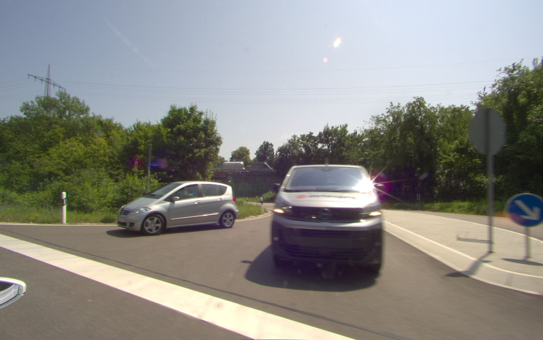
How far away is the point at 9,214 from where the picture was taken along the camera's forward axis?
36.6ft

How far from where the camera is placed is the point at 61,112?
98.7ft

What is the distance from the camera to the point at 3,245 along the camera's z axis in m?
6.32

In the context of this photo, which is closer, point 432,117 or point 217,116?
point 217,116

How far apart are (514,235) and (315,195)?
7.31 m

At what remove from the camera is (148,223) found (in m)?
7.83

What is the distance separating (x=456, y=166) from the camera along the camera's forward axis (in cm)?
3060

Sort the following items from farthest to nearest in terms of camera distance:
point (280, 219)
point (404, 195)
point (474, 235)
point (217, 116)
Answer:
point (404, 195) > point (217, 116) > point (474, 235) > point (280, 219)

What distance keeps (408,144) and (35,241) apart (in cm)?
3449

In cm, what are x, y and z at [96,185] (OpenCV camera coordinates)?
(-1072, 59, 1698)

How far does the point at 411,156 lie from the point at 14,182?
37651 millimetres

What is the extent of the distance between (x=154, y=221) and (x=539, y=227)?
28.6ft

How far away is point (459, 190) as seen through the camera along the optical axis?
2722 cm

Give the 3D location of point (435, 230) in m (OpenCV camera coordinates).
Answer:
(5.22, 1.68, 8.84)

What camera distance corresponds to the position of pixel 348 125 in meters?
56.4

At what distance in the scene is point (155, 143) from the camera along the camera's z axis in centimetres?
2236

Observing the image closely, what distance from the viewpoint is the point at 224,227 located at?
961cm

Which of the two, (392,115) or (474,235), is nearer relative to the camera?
(474,235)

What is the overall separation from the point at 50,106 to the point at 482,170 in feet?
148

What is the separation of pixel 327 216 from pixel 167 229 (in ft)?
19.6

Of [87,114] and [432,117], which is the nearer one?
[432,117]

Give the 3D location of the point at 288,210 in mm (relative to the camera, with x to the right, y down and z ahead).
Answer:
(283, 562, 4637)

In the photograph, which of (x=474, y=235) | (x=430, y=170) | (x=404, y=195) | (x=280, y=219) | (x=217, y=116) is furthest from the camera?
(x=404, y=195)
